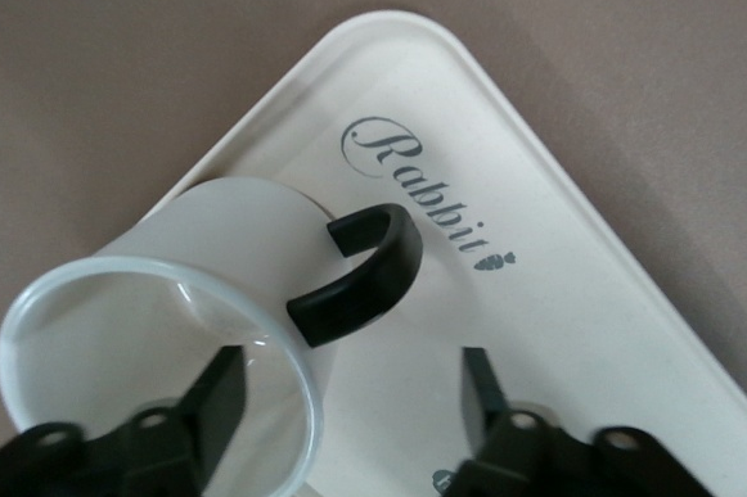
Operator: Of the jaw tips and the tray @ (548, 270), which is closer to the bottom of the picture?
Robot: The jaw tips are closer to the bottom edge than the tray @ (548, 270).
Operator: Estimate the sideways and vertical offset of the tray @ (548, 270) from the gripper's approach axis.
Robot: You'd move 7.9 centimeters to the right and 2.8 centimeters up.
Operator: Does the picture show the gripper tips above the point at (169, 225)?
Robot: No.
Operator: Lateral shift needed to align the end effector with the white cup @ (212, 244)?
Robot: My estimate is 3.9 centimeters to the left.
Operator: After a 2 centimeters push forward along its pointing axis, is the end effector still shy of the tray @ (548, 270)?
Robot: yes
